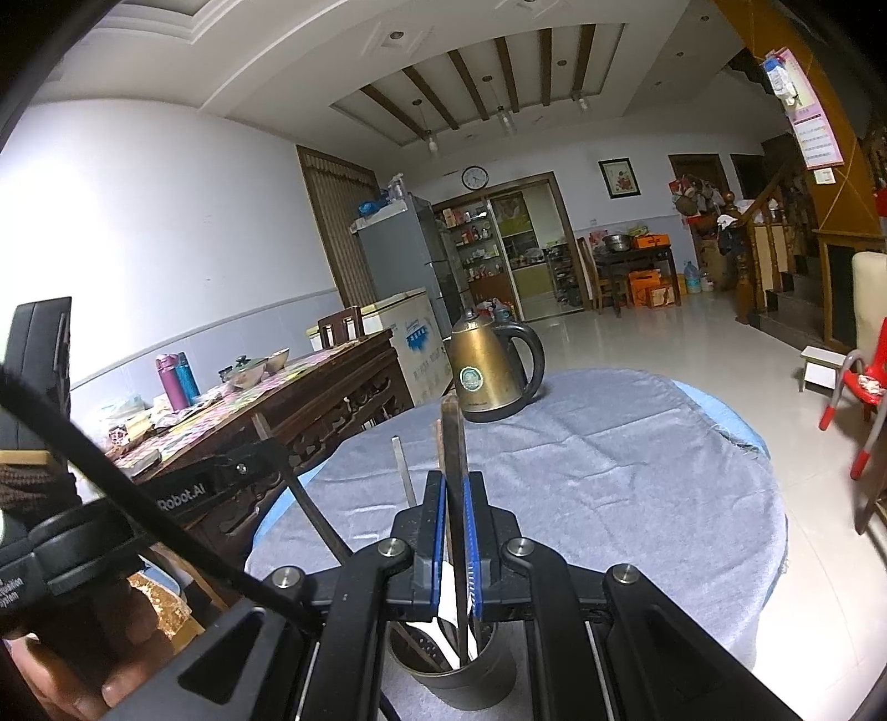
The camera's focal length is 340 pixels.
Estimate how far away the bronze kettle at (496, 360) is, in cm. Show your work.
Real size ≈ 20.5 cm
Opposite edges: (488, 316), (508, 415)
Size in the image = √((508 − 488)² + (415 − 316)²) = 101 px
Distance = focal length × real size ÷ size in the image = 340 × 20.5 ÷ 101 = 69.0 cm
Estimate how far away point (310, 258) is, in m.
2.329
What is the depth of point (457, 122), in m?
3.038
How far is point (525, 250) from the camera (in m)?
4.578
